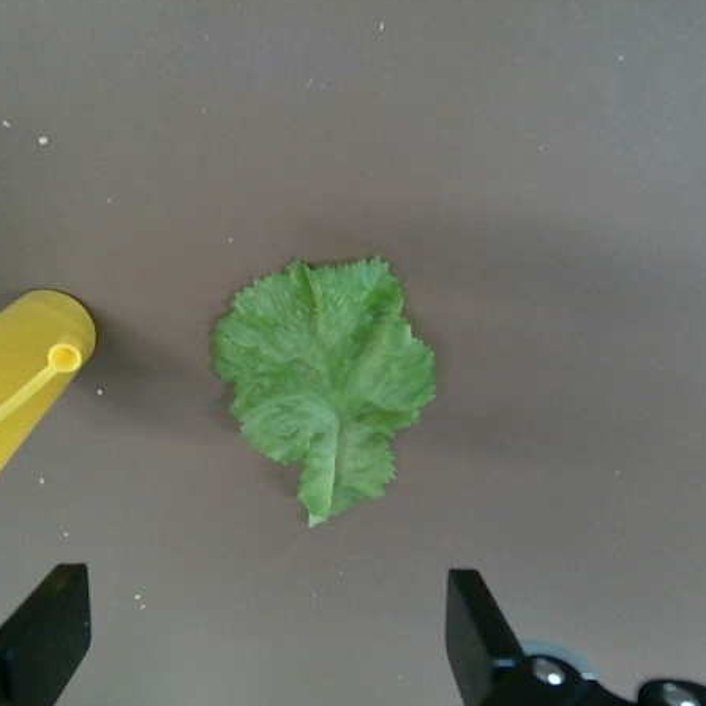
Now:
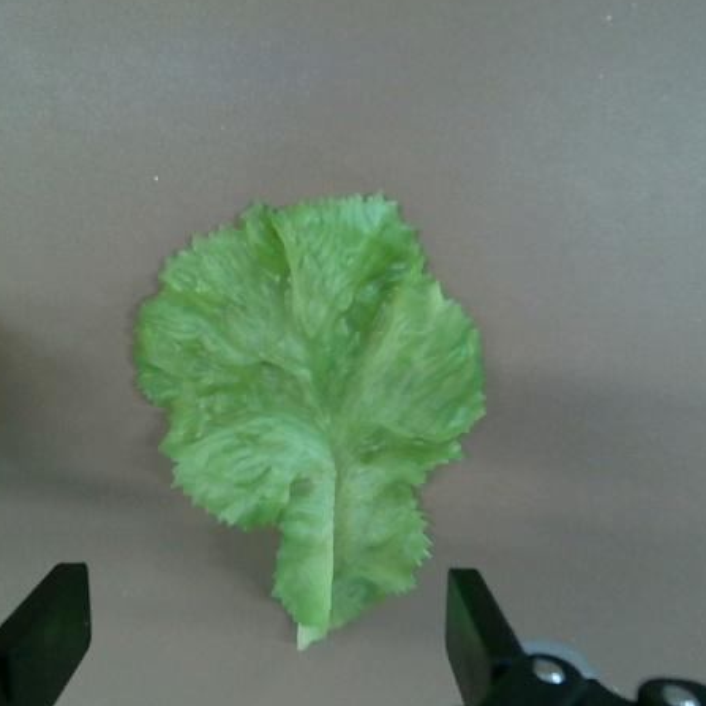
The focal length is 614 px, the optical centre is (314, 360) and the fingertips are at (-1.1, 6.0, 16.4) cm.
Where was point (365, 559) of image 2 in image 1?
[353, 476]
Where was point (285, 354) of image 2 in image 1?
[311, 356]
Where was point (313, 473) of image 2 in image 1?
[325, 430]
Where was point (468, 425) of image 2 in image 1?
[423, 403]
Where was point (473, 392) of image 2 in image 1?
[428, 386]
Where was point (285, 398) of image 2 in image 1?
[308, 380]
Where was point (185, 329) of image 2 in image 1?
[248, 339]
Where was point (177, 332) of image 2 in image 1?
[243, 341]
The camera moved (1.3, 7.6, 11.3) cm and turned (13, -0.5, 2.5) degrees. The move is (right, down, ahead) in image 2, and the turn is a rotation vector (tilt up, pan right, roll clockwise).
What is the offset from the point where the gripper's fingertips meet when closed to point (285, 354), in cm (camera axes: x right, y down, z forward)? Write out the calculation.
Match in image 1: (311, 356)
Lens distortion: small
Corrected for the turn = (311, 356) rotated by (-13, 0.5, -2.5) degrees = (319, 498)
Parallax in y = 498 − 354 = 144 px
Pixels from centre = 498 − 360 = 138 px
Depth = (focal length × move down − pixels from centre × move ahead) / parallax = (614 × 7.6 − 138 × 11.3) / 144 = (4666.4 − 1559.4) / 144 = 3107 / 144 = 21.6 cm
Right of the camera = (x − centre x) × depth / focal length = (285 − 314) × 21.6 / 614 = -1.0 cm
Down from the camera = (y − centre y) × depth / focal length = (354 − 360) × 21.6 / 614 = -0.2 cm
From the fingertips = (right, down, depth) − fingertips = (-1.0, -0.2, 21.6) − (-1.1, 6.0, 16.4) = (0.1, -6.2, 5.2) cm
Would the fingertips close on that exact spot? no
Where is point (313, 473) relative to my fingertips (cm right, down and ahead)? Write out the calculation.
Match in image 1: (325, 430)
Lens distortion: small
Corrected for the turn = (325, 430) rotated by (-13, 0.5, -2.5) degrees = (337, 577)
Parallax in y = 577 − 473 = 104 px
Pixels from centre = 577 − 360 = 217 px
Depth = (focal length × move down − pixels from centre × move ahead) / parallax = (614 × 7.6 − 217 × 11.3) / 104 = (4666.4 − 2452.1) / 104 = 2214.3 / 104 = 21.3 cm
Right of the camera = (x − centre x) × depth / focal length = (313 − 314) × 21.3 / 614 = 0.0 cm
Down from the camera = (y − centre y) × depth / focal length = (473 − 360) × 21.3 / 614 = 3.9 cm
From the fingertips = (right, down, depth) − fingertips = (0.0, 3.9, 21.3) − (-1.1, 6.0, 16.4) = (1.1, -2.1, 4.9) cm
Would the fingertips close on that exact spot? no
